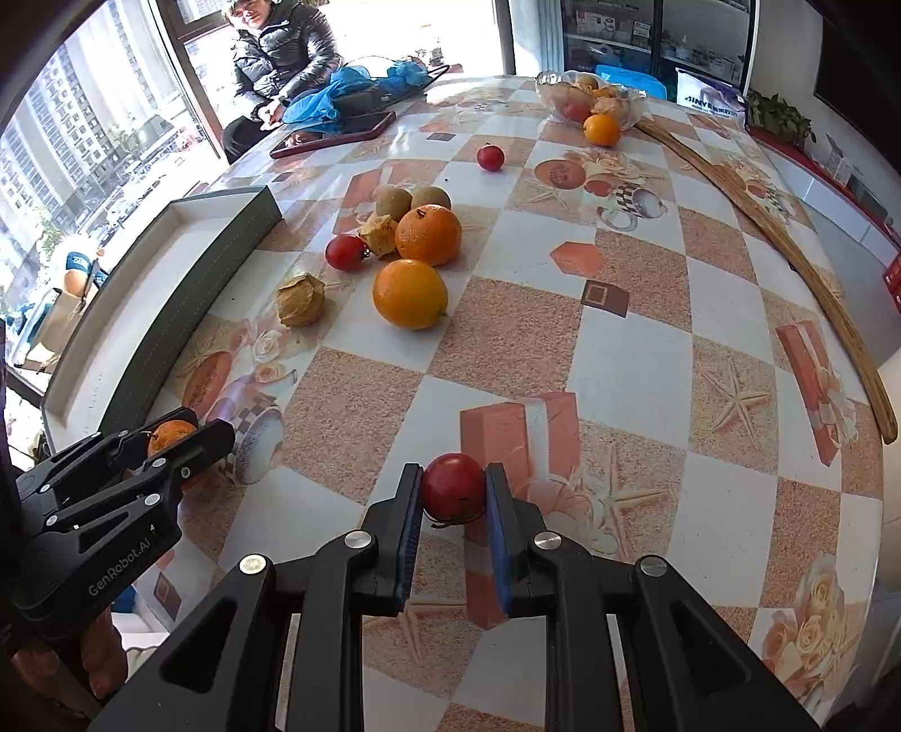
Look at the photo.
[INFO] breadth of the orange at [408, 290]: 4 cm
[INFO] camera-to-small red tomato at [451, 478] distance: 11 cm
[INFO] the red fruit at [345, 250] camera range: 19 cm
